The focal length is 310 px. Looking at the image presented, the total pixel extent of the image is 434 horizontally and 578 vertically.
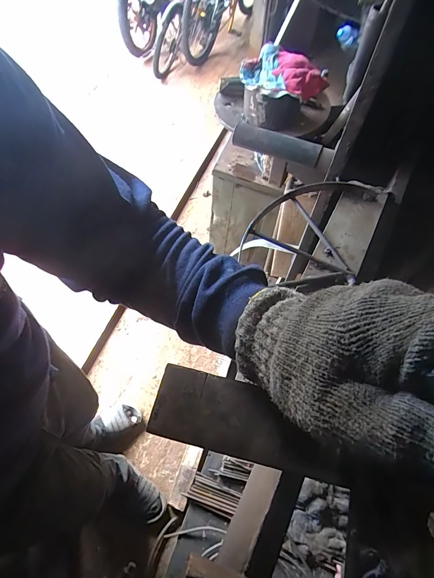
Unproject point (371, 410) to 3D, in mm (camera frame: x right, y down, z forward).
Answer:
(66, 52, 134)

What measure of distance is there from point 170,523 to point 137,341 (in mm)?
639

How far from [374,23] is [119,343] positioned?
1.235m

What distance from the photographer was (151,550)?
944 mm

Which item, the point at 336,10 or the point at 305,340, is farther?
the point at 336,10

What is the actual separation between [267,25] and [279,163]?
217.2 centimetres

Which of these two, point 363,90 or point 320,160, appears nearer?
point 363,90

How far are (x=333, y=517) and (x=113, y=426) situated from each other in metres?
0.731

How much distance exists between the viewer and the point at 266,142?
47.1 centimetres

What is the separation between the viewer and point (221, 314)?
22.4cm

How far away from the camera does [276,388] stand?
17.2 centimetres

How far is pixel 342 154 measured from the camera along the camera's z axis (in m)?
0.401

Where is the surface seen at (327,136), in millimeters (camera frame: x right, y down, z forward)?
(235, -326, 664)

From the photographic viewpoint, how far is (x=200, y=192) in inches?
65.80

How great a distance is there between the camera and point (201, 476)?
0.708m

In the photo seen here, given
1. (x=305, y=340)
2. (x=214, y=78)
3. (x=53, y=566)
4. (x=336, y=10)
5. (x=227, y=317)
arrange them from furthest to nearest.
(x=214, y=78)
(x=336, y=10)
(x=53, y=566)
(x=227, y=317)
(x=305, y=340)

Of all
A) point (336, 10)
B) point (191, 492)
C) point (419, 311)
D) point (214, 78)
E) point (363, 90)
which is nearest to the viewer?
point (419, 311)

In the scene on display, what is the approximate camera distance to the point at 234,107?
660 millimetres

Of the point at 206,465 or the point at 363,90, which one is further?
the point at 206,465

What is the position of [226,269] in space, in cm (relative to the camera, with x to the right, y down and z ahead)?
(0.8, -1.6, 25.4)

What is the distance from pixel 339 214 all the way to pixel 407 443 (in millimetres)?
283

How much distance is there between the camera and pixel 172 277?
0.266 metres

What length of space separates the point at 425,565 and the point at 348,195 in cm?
33.6
